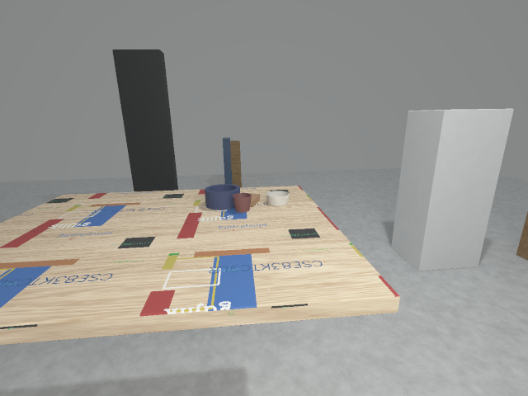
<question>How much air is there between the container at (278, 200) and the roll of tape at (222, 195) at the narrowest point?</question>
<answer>8 centimeters</answer>
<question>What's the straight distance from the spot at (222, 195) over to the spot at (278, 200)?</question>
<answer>15 centimeters</answer>
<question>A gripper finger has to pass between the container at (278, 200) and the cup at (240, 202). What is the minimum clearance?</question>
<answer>6 centimeters</answer>
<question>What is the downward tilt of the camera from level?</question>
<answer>16 degrees</answer>
